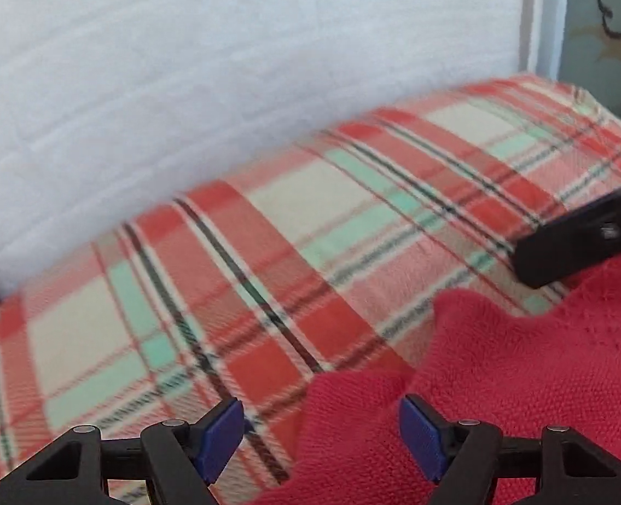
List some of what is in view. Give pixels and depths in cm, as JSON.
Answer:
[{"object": "plaid blanket", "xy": [209, 285], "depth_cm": 26.7}]

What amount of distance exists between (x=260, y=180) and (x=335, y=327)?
157mm

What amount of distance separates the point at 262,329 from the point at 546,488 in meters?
0.195

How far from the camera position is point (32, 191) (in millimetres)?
295

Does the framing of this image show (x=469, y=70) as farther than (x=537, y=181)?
Yes

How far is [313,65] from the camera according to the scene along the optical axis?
0.398m

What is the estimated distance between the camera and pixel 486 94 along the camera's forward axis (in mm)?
437

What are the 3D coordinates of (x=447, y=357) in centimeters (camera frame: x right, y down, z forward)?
(6.6, 4.9, 18.4)

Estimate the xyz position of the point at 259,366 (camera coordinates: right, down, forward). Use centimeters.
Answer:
(-2.9, 6.4, 22.2)

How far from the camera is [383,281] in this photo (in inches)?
9.94

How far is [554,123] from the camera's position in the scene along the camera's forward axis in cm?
38.5

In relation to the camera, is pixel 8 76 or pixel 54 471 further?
pixel 8 76

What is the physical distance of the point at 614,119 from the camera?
0.397 metres

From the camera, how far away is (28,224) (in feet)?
1.001

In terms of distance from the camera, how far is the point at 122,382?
0.727ft

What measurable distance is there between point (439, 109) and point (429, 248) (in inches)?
8.39

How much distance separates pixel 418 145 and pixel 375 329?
0.650ft

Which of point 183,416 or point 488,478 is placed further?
point 183,416
